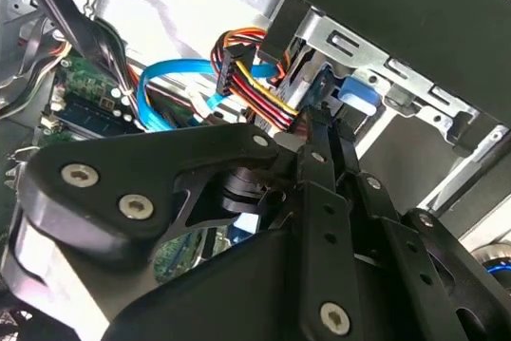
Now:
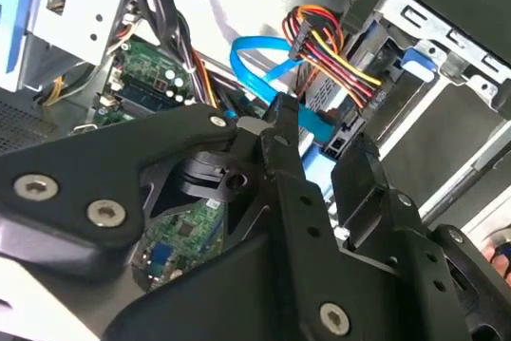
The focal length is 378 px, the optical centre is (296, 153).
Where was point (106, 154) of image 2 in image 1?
on the gripper
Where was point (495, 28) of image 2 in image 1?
[439, 57]
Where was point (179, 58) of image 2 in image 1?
[114, 78]
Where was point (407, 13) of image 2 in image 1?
[335, 39]
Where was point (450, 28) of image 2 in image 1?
[388, 56]
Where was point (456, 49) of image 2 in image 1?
[397, 80]
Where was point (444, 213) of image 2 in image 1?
hidden
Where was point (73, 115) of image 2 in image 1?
[17, 136]
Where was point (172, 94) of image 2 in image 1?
[120, 113]
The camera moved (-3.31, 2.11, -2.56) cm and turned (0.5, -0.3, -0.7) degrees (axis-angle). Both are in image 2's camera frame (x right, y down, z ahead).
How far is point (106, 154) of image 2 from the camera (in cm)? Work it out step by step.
Match in image 1: it moves with the camera, so can't triangulate
Estimated depth ≈ 8.0 cm
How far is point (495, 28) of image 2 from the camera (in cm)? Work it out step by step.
Match in image 1: (439, 57)
Lens distortion: small
With the camera's turn undone = (439, 57) rotated by (-0.5, 0.3, 0.7) degrees = (442, 62)
Shift in x = 442 - 495 = -53 px
Pixels from centre = 442 - 296 = 146 px
Depth = (focal length × move right - pixels from centre × move ahead) / shift = (378 × (-3.31) - 146 × (-2.56)) / (-53) = (-1251.18 - (-373.76)) / (-53) = -877.42 / (-53) = 16.6 cm
